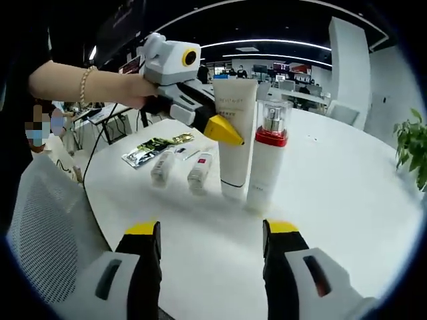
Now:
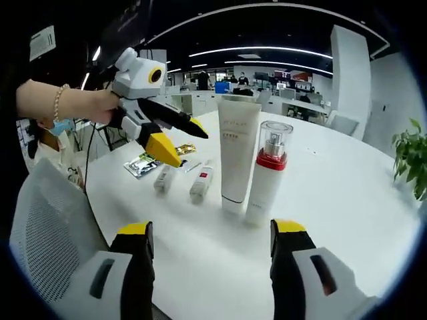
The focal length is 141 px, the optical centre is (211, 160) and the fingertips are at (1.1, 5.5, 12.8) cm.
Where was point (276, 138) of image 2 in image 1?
[275, 112]
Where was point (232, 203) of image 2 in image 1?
[232, 187]
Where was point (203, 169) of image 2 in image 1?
[201, 155]
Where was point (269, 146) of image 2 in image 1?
[268, 122]
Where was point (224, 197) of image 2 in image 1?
[223, 181]
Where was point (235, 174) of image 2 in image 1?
[233, 155]
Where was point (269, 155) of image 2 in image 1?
[268, 131]
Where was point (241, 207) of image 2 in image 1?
[241, 191]
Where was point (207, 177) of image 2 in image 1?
[205, 163]
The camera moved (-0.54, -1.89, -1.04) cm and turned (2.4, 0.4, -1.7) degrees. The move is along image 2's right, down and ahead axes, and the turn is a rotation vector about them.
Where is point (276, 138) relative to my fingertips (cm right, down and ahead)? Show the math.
Same point in image 1: (275, 112)
Lens distortion: too large to triangulate
Estimated depth ≈ 14.8 cm
Right of the camera ≈ 7.5 cm
Down from the camera ≈ -2.6 cm
Offset = (right, down, depth) − fingertips = (7.5, -2.6, 14.8) − (1.1, 5.5, 12.8) = (6.4, -8.1, 2.0) cm
Is that point where the fingertips would close? no
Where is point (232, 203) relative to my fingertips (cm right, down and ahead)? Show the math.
Same point in image 1: (232, 187)
Lens distortion: small
Without the rotation = (232, 187) rotated by (-2.4, -0.4, 1.7) degrees = (230, 194)
Shift in y = 194 − 203 = -9 px, too small to triangulate
Estimated depth ≈ 23.7 cm
Right of the camera ≈ 3.7 cm
Down from the camera ≈ 7.4 cm
Offset = (right, down, depth) − fingertips = (3.7, 7.4, 23.7) − (1.1, 5.5, 12.8) = (2.6, 1.9, 10.9) cm
Is that point where the fingertips would close? no
